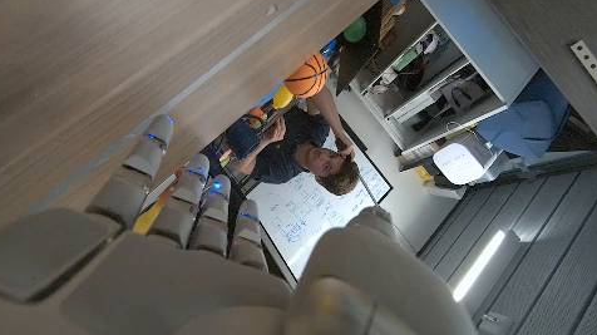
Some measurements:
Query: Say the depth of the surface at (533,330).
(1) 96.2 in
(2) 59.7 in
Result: 2
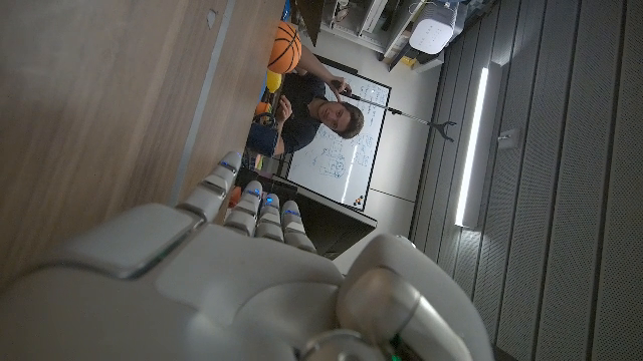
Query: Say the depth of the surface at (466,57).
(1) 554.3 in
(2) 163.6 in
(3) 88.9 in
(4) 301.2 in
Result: 3
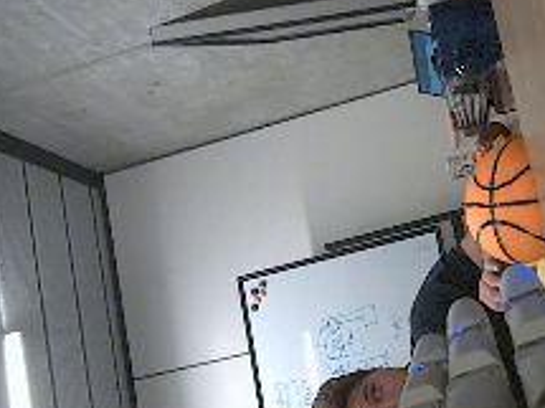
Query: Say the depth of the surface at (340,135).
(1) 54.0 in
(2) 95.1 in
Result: 2
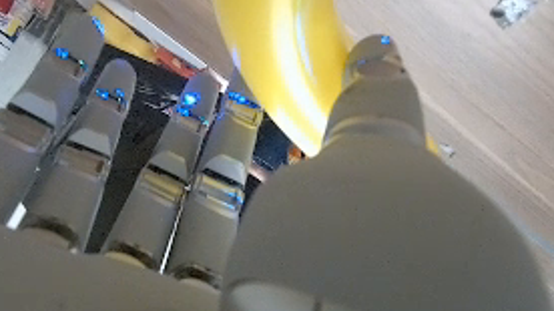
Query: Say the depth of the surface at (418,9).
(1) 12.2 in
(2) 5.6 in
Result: 1
